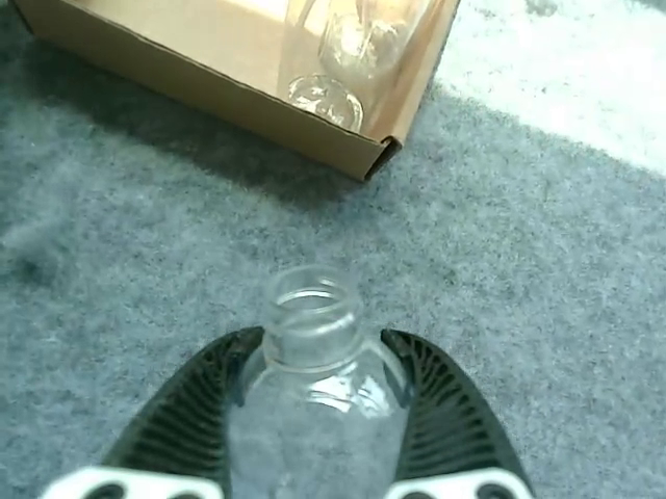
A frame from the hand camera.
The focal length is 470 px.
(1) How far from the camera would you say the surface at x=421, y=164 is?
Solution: 21.7 cm
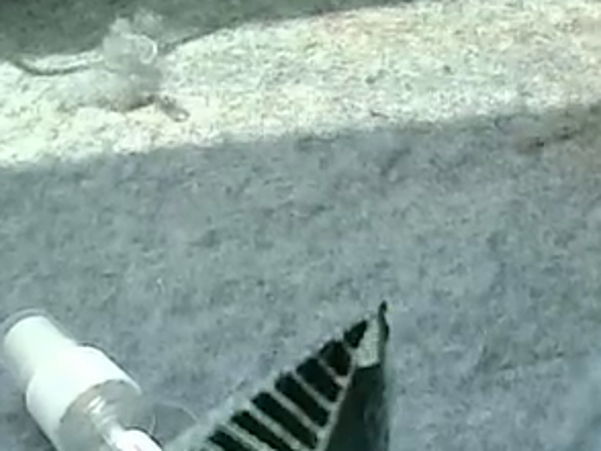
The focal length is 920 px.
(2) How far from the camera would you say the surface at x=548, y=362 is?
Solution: 23.4 cm
